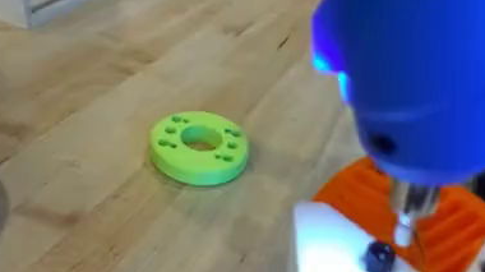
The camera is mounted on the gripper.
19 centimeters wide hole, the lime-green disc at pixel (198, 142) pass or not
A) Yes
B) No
A) Yes
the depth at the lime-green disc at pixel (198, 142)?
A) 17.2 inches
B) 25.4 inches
A) 17.2 inches
